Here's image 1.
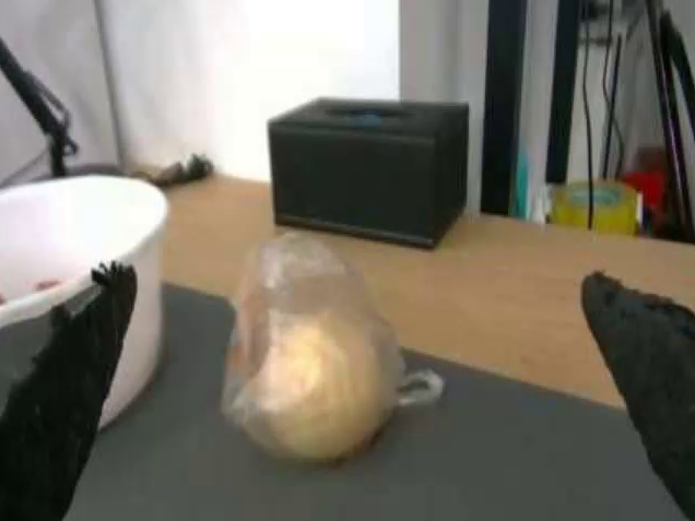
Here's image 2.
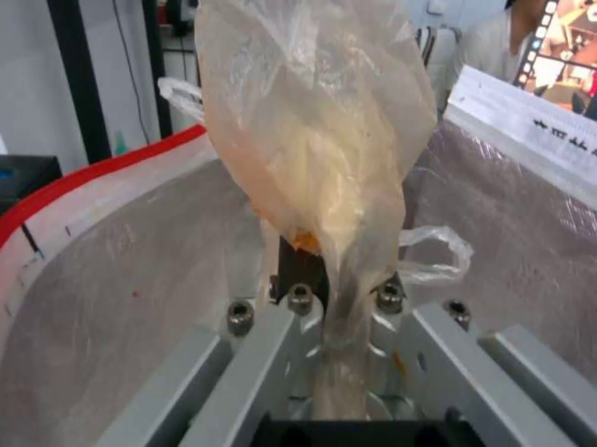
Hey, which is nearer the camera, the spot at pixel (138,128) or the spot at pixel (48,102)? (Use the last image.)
the spot at pixel (48,102)
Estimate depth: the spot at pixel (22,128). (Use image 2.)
approximately 24.5 in
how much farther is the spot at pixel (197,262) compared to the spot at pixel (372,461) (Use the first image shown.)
approximately 9.7 in
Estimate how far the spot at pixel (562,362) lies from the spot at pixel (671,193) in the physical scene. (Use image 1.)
approximately 93.8 in
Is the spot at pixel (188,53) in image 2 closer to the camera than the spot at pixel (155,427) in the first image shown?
no
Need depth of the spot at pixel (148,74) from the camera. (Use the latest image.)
approximately 48.3 in
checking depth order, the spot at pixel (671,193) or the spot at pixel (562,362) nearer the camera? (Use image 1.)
the spot at pixel (562,362)
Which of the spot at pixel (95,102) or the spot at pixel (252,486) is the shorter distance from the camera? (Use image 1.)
the spot at pixel (252,486)
